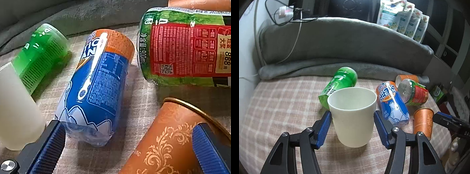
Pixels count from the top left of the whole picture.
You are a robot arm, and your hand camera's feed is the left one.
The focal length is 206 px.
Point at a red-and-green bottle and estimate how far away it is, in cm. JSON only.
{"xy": [191, 49], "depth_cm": 17.3}
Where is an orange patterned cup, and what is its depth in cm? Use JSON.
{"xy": [168, 160], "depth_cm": 12.7}
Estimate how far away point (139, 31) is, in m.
0.193
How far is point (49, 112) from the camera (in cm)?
27.5
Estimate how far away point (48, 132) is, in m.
0.099
